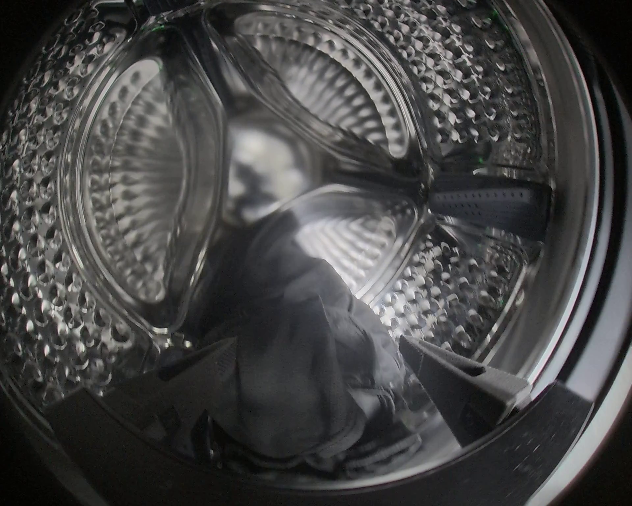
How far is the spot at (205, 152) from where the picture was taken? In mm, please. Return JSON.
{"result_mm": 119}
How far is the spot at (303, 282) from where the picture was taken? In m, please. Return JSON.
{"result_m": 0.217}
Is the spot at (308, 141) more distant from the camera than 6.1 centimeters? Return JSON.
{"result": true}
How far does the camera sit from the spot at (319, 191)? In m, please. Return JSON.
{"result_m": 0.175}
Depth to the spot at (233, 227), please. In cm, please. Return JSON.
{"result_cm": 15.6}
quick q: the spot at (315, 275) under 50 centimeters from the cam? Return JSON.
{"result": true}
